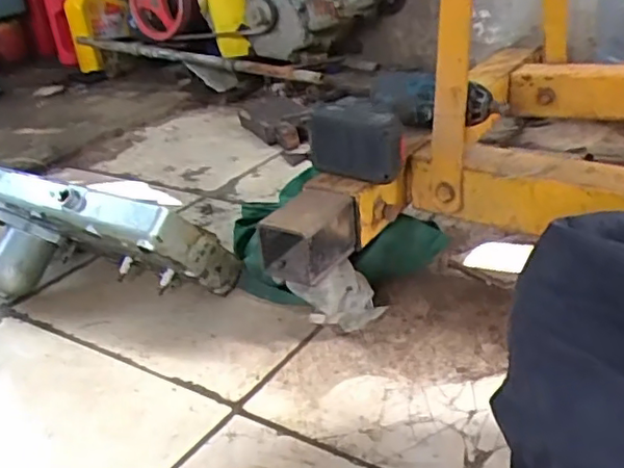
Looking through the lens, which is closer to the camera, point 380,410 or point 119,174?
point 380,410

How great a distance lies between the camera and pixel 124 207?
0.766 m

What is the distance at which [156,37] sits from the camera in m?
1.597

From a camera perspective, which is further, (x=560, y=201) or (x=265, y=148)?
(x=265, y=148)

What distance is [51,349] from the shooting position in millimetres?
775

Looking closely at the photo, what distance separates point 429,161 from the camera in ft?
2.568

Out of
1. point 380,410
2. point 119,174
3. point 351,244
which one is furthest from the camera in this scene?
point 119,174

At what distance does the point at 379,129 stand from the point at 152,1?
3.659 feet

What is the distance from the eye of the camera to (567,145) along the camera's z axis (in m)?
1.219

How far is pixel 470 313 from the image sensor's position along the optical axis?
0.788 meters

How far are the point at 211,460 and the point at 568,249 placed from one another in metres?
0.369

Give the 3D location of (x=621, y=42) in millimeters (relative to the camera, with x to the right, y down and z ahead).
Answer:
(565, -350, 1209)

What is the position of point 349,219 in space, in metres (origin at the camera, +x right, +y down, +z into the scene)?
(0.042, -0.015, 0.729)

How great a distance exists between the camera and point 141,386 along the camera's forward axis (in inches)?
27.89

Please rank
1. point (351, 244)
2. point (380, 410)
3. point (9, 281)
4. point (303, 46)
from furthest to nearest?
point (303, 46)
point (9, 281)
point (351, 244)
point (380, 410)

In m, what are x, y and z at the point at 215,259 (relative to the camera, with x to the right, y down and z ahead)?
(-0.117, 0.031, 0.802)

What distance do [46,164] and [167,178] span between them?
248 millimetres

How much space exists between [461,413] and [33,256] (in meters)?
0.556

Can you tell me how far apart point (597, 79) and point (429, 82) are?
1.138ft

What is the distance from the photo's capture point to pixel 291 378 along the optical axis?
0.709 metres

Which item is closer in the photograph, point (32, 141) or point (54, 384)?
point (54, 384)

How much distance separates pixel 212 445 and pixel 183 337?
0.178 metres

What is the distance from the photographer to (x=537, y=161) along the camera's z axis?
0.739 m
